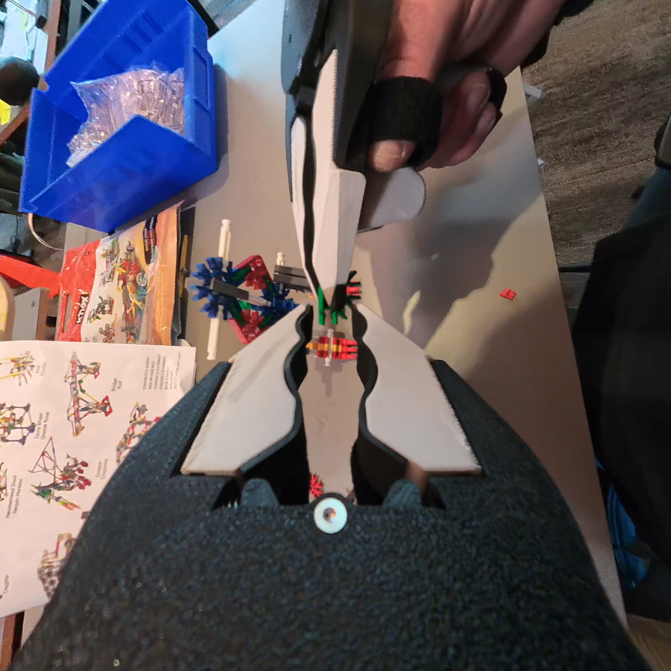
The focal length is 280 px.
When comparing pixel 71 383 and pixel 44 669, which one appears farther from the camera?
pixel 71 383

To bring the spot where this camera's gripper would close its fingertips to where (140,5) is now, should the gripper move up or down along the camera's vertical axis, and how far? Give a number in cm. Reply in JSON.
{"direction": "up", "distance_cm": 39.6}

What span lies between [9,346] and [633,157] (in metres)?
1.554

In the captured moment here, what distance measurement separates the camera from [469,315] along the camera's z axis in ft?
0.720

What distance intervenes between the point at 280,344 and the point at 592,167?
140.1cm

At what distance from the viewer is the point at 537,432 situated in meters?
0.192

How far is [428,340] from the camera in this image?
230mm

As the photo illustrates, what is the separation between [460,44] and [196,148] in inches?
12.44

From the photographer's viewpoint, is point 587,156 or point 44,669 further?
point 587,156

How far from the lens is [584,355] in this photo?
0.635 feet

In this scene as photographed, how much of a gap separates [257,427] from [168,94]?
50.2 centimetres

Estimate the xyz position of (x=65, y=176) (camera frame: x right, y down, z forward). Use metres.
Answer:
(-0.330, -0.194, 0.344)

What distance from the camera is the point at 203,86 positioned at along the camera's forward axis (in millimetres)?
352

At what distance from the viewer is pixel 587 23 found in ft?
3.406

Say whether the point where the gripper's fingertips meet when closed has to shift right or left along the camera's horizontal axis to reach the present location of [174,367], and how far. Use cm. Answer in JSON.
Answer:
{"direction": "left", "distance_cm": 12.9}

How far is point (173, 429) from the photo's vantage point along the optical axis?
72 mm

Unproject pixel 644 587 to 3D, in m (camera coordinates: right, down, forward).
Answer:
(0.409, 0.333, 0.372)

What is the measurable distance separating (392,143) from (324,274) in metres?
0.062

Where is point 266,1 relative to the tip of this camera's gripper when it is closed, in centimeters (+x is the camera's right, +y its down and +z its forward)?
(-9.1, -42.5, 21.9)

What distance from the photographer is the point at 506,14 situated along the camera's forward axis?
122mm

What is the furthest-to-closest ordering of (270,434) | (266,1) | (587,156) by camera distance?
(587,156) > (266,1) > (270,434)

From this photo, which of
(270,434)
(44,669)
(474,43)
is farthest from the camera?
(474,43)

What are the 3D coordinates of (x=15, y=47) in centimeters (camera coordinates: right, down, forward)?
(-189.9, -171.2, 167.3)

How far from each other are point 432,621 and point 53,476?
0.268 meters

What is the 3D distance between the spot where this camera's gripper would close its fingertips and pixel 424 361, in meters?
0.069

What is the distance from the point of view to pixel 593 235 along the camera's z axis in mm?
960

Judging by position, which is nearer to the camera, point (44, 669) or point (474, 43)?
point (44, 669)
